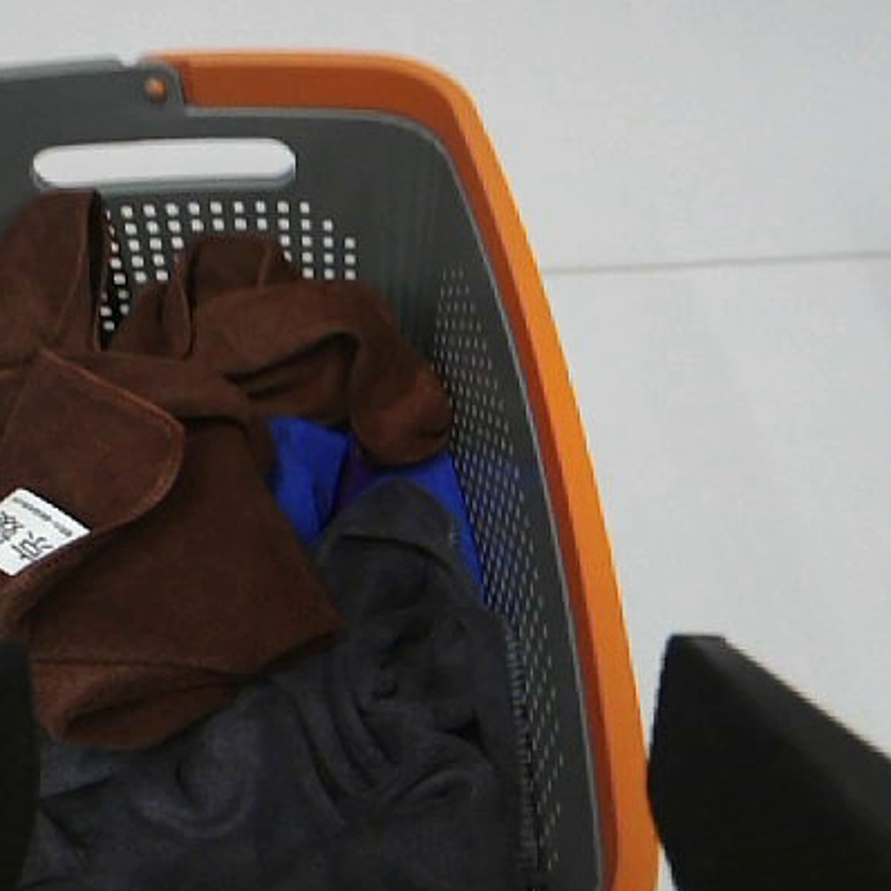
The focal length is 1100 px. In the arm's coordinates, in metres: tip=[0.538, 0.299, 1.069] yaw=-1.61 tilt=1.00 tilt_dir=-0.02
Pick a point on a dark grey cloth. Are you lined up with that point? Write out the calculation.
Dark grey cloth: at (301, 789)
Spot straight below the gripper: below the picture
Offset right in the picture ≈ -0.015 m
Offset up in the picture ≈ 0.077 m
Picture right, in the arm's axes = (cos(yaw), sin(yaw)) = (cos(-1.61), sin(-1.61)) = (-0.039, -0.999)
Picture up, in the arm's axes = (-sin(yaw), cos(yaw)) = (0.999, -0.039)
Move = offset right · picture right + offset up · picture up = -0.015 · (-0.039, -0.999) + 0.077 · (0.999, -0.039) = (0.078, 0.012) m
Goal = tip + move = (0.538, 0.299) + (0.078, 0.012) = (0.616, 0.311) m
Distance to move = √(0.078² + 0.012²) = 0.079 m
Lined up (within 0.02 m)? 0.079 ≥ 0.02, so no
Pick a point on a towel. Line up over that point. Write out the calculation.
Towel: at (144, 545)
Spot straight below the gripper: below the picture
Offset right in the picture ≈ -0.068 m
Offset up in the picture ≈ 0.145 m
Picture right, in the arm's axes = (cos(yaw), sin(yaw)) = (cos(-1.61), sin(-1.61)) = (-0.039, -0.999)
Picture up, in the arm's axes = (-sin(yaw), cos(yaw)) = (0.999, -0.039)
Move = offset right · picture right + offset up · picture up = -0.068 · (-0.039, -0.999) + 0.145 · (0.999, -0.039) = (0.148, 0.062) m
Goal = tip + move = (0.538, 0.299) + (0.148, 0.062) = (0.686, 0.361) m
Distance to move = √(0.148² + 0.062²) = 0.160 m
Lined up to begin with (within 0.02 m)? 0.160 ≥ 0.02, so no
